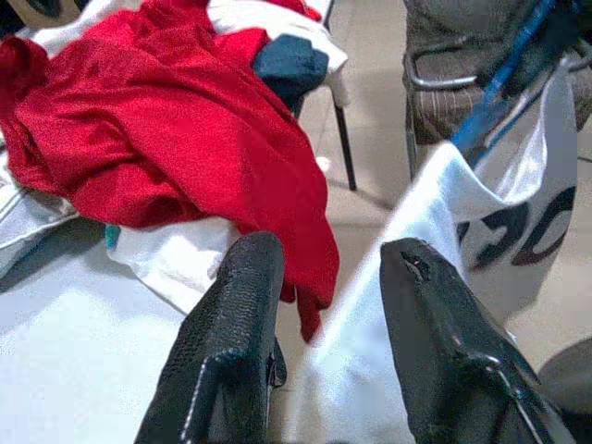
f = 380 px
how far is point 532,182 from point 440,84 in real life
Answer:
77.7 centimetres
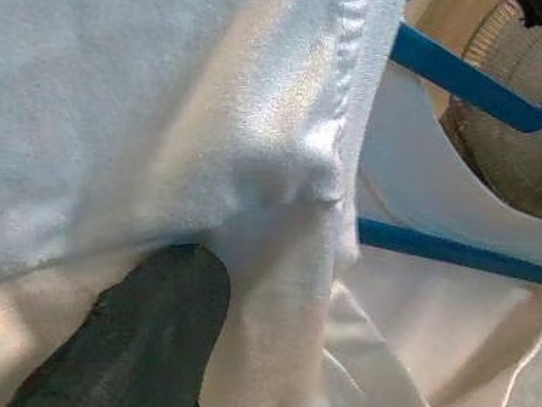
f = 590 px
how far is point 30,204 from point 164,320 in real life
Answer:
2.9 centimetres
